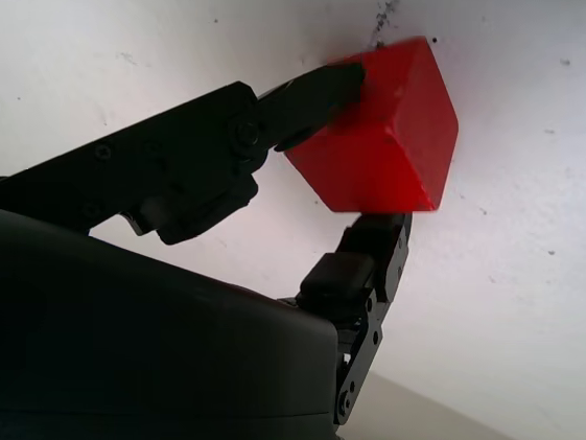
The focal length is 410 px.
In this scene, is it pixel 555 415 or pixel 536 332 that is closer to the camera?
pixel 536 332

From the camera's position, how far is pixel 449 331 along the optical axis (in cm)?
39.3

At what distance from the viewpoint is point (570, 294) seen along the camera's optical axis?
25.5cm

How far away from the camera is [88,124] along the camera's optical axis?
1.044 ft

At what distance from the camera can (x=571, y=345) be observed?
0.31 m

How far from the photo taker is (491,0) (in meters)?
0.13

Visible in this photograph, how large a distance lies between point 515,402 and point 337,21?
0.53 metres

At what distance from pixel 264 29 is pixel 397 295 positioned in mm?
267

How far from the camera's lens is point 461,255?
0.883 feet

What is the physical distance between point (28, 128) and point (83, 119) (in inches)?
3.79

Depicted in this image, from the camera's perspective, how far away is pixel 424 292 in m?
0.34

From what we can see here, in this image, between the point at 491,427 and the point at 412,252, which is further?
the point at 491,427

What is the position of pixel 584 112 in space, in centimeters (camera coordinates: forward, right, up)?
(15.0, 10.9, 4.0)

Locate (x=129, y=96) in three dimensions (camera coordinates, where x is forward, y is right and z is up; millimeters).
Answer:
(264, -105, 79)

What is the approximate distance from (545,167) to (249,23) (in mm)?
145

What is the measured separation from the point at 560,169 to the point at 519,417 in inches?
20.73

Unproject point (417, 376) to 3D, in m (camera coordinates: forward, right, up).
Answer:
(0.586, 0.180, -0.226)

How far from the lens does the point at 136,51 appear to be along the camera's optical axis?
0.732ft

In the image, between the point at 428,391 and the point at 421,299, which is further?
the point at 428,391

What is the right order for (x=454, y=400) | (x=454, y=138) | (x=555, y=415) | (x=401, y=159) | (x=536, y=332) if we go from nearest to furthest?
(x=401, y=159)
(x=454, y=138)
(x=536, y=332)
(x=555, y=415)
(x=454, y=400)

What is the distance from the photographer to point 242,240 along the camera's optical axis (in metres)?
0.40

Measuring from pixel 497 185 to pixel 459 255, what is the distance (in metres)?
0.08

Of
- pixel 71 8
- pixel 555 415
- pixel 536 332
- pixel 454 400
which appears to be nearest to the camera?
pixel 71 8
